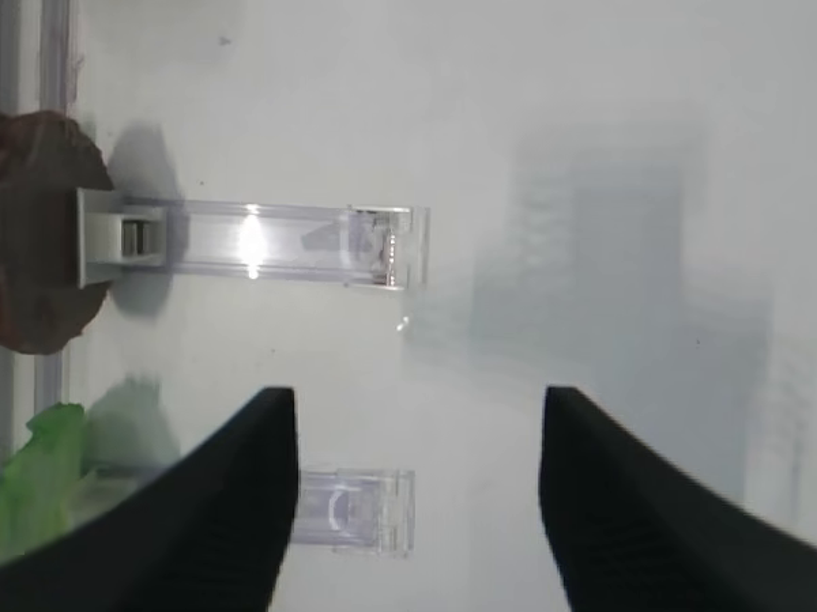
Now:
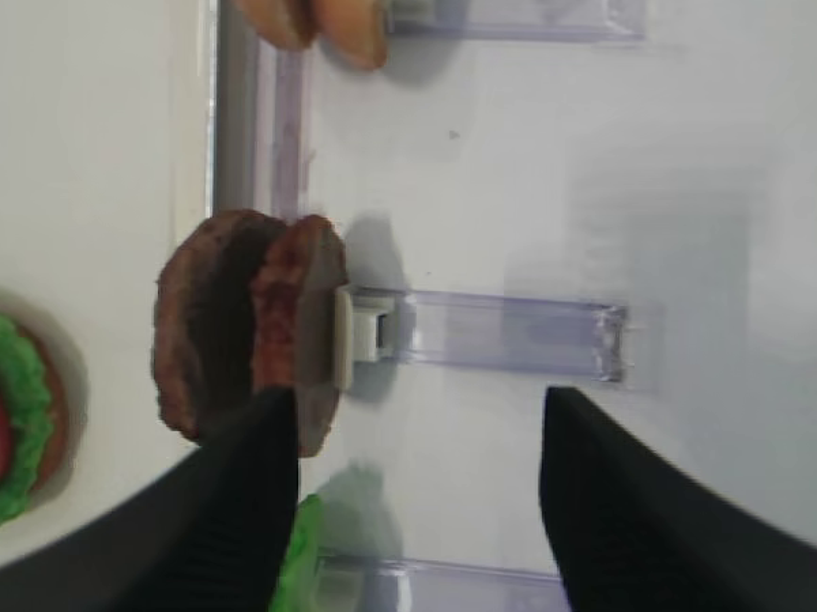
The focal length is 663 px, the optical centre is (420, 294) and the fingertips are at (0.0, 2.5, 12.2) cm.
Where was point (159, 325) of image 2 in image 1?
out of view
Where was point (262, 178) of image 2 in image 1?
[26, 86]
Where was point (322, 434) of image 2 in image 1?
[64, 335]
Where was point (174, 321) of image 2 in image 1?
out of view
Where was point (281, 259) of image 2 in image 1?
out of view
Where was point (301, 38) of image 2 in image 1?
out of view
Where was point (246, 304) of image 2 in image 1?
out of view
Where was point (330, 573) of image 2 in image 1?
[103, 483]
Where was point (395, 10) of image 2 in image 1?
out of view
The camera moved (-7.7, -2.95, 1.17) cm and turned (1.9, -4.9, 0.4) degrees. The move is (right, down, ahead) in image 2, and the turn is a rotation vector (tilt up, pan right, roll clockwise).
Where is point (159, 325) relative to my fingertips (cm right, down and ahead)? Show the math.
In image 1: out of view, so can't triangulate
Estimated depth ≈ 22.4 cm
Right of the camera = (x − centre x) × depth ÷ focal length = (159 − 420) × 22.4 ÷ 663 = -8.8 cm
Down from the camera = (y − centre y) × depth ÷ focal length = (325 − 294) × 22.4 ÷ 663 = 1.0 cm
Offset = (right, down, depth) − fingertips = (-8.8, 1.0, 22.4) − (0.0, 2.5, 12.2) = (-8.8, -1.5, 10.2) cm
Would closing now pinch that exact spot? no
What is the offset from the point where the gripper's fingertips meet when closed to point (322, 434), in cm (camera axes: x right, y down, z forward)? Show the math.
In image 1: (64, 335)
Lens distortion: small
With the camera's turn undone = (64, 335) rotated by (-1.9, 4.9, -0.4) degrees = (134, 357)
Disparity in x = 134 − 322 = -188 px
Pixels from centre = 134 − 420 = -286 px
Depth = (focal length × move right − pixels from centre × move ahead) ÷ disparity = (663 × (-7.7) − (-286) × 1.17) ÷ (-188) = (-5105.1 − (-334.62)) ÷ (-188) = -4770.48 ÷ (-188) = 25.4 cm
Right of the camera = (x − centre x) × depth ÷ focal length = (322 − 420) × 25.4 ÷ 663 = -3.8 cm
Down from the camera = (y − centre y) × depth ÷ focal length = (434 − 294) × 25.4 ÷ 663 = 5.4 cm
Offset = (right, down, depth) − fingertips = (-3.8, 5.4, 25.4) − (0.0, 2.5, 12.2) = (-3.8, 2.9, 13.2) cm
Would closing now pinch that exact spot? no
